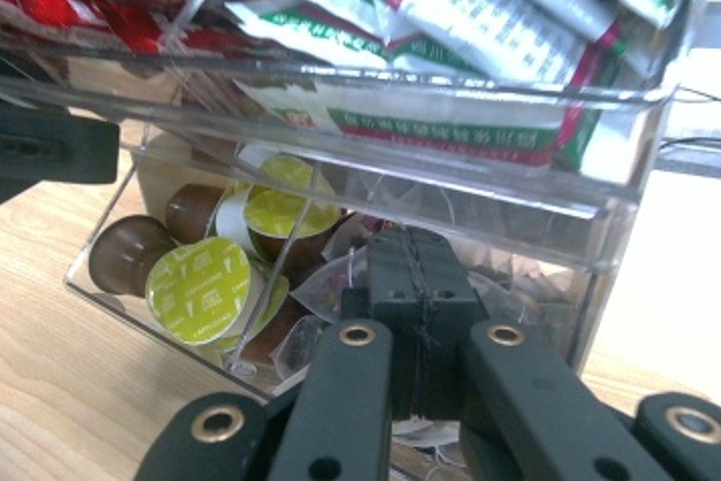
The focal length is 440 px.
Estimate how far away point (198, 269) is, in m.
0.217
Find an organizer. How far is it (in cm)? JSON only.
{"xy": [576, 182], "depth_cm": 10.5}
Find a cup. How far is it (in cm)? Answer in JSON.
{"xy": [134, 243], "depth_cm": 25.6}
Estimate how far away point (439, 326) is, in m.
0.080
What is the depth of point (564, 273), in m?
0.206
